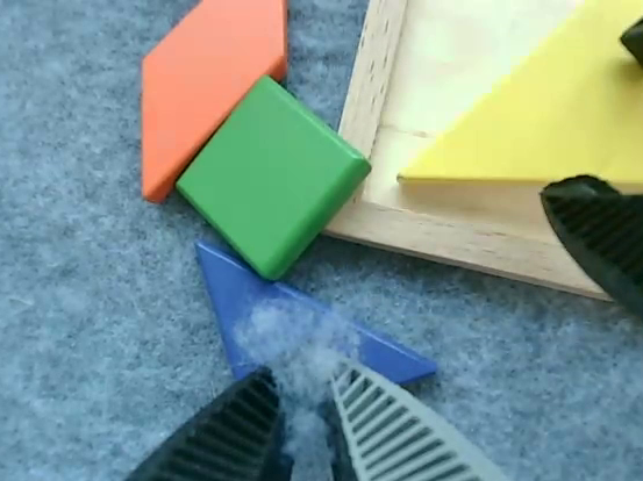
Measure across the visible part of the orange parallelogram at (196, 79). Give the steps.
Physical span: about 2.5 cm
Endpoints: (159, 43), (229, 112)
Apparent span = sqrt((229 - 159)^2 + (112 - 43)^2) = 98 px
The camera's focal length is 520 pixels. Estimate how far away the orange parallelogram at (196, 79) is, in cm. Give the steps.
Depth = focal length * physical span / apparent span = 520 * 2.5 / 98 = 13.3 cm
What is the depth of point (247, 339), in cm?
12.2
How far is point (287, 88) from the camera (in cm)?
13.5
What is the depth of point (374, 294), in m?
0.131
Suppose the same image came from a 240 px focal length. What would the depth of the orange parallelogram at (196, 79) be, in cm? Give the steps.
Depth = focal length * physical span / apparent span = 240 * 2.5 / 98 = 6.1 cm
